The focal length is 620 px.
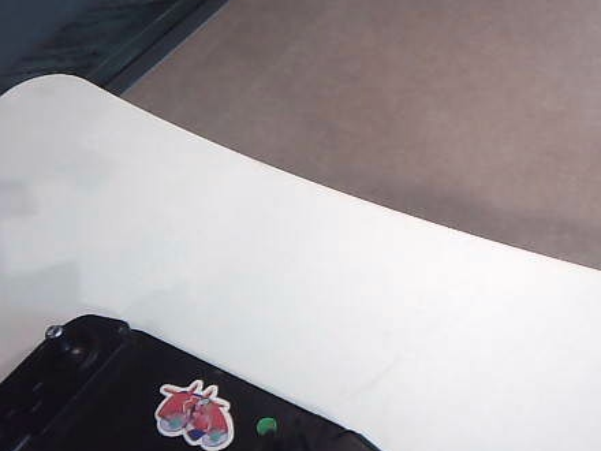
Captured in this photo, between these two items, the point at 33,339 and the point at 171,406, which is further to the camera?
the point at 33,339

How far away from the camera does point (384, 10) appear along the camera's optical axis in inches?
75.05

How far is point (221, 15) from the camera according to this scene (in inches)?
78.42

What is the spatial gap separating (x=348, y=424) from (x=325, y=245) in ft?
0.416

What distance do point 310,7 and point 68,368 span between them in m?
1.790

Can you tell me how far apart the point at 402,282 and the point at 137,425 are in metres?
0.179

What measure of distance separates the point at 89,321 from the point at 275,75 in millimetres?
1483

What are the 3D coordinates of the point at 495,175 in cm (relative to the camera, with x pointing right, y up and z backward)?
(45.7, 11.7, -143.1)

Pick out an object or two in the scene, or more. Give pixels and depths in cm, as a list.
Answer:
- black remote (108, 418): 33.8 cm

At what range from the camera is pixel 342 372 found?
0.370 m

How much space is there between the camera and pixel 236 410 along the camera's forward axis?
0.336 meters

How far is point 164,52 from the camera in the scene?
1.888 meters

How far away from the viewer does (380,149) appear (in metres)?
1.534

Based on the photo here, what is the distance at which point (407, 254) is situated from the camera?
1.366 ft

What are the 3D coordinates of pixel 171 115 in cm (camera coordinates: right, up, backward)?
(-34.9, 29.9, -171.7)

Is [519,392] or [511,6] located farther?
[511,6]

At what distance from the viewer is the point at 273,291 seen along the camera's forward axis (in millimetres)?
412

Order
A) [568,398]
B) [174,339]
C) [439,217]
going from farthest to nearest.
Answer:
[439,217] > [174,339] > [568,398]
